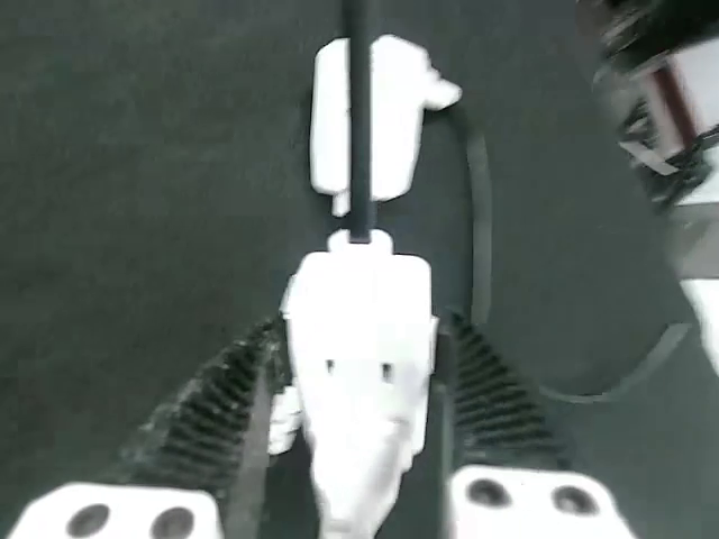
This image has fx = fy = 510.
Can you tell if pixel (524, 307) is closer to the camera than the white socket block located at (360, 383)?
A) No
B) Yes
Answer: A) No
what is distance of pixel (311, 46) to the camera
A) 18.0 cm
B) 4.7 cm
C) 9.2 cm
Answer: A) 18.0 cm
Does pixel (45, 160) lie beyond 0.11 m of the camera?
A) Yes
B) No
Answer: A) Yes
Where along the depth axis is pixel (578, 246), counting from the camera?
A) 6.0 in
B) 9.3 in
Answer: B) 9.3 in
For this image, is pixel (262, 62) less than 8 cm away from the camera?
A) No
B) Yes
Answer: A) No
